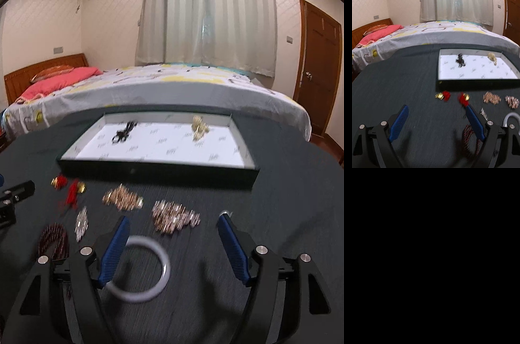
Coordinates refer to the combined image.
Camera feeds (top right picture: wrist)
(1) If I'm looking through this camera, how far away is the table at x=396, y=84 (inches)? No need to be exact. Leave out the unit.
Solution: 10
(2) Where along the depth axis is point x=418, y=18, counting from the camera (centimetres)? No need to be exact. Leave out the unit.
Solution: 153
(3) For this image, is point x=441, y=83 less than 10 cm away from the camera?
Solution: Nope.
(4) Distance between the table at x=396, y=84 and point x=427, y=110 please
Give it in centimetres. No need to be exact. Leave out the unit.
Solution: 15
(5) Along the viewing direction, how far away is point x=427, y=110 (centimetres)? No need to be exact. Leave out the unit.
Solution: 19
